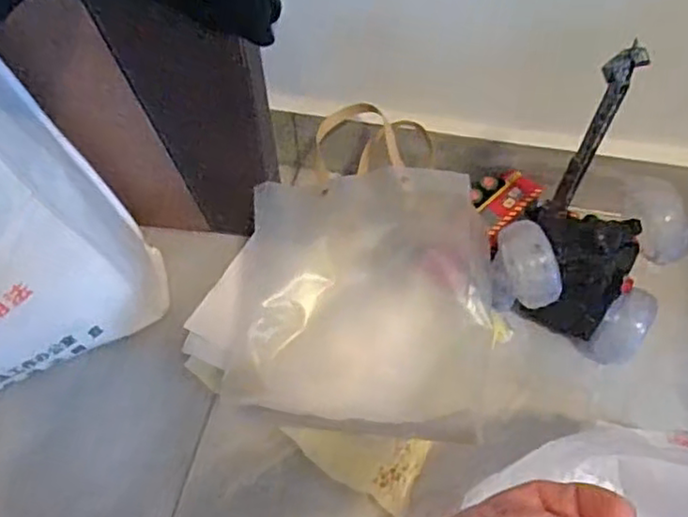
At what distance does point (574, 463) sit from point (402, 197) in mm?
267

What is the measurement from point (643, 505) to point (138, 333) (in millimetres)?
488

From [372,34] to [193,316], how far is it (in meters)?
0.353

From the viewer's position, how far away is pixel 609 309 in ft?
2.046

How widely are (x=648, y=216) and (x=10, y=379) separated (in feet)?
1.928

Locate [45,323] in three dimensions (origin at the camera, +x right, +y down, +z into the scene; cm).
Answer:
(-26.5, 5.8, 58.9)

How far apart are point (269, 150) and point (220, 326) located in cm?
18.2

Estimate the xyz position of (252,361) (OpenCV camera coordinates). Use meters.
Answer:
(-0.077, 0.086, 0.555)

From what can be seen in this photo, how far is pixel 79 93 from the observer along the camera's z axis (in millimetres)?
587

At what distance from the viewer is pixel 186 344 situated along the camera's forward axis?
66.6 centimetres

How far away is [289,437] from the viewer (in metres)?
0.602

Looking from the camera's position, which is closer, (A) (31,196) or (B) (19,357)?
(A) (31,196)

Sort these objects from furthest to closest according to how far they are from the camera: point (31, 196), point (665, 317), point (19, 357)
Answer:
point (665, 317)
point (19, 357)
point (31, 196)

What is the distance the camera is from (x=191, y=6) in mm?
543

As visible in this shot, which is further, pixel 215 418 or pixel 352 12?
pixel 352 12

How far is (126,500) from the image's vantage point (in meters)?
0.598

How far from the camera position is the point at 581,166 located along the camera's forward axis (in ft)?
1.916

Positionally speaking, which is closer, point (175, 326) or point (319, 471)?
point (319, 471)

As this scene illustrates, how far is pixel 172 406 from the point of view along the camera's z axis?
63.9 cm

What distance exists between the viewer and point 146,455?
24.35 inches

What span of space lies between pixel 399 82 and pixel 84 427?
48.6 cm

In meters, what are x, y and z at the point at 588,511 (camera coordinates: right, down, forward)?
(0.098, 0.101, 0.266)

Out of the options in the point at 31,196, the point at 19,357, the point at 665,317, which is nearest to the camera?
the point at 31,196
